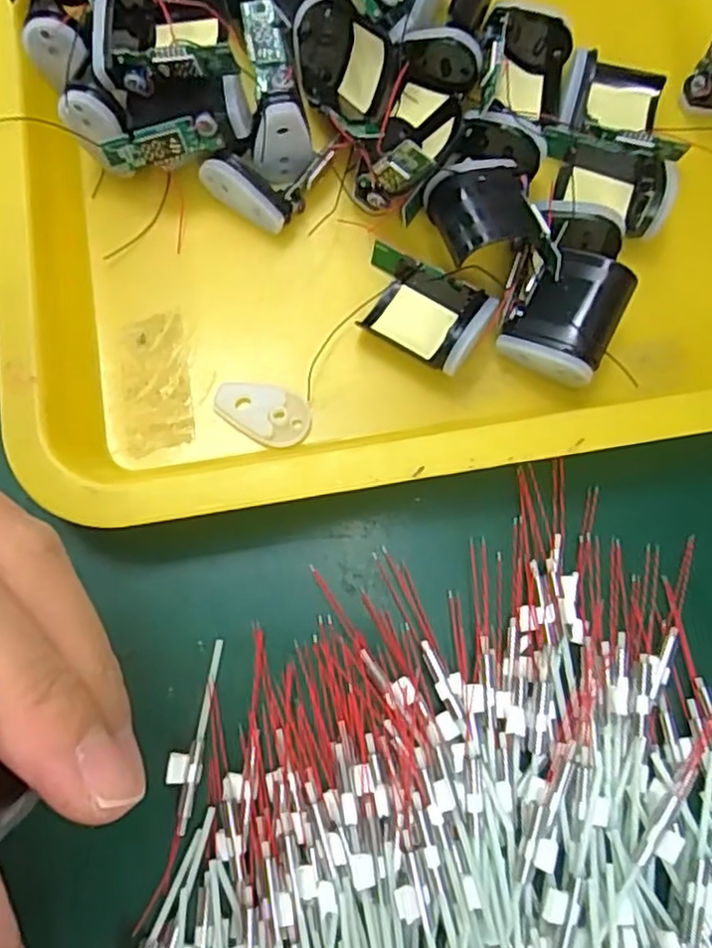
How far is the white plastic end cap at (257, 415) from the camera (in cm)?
25.1
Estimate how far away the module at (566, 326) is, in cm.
25.1
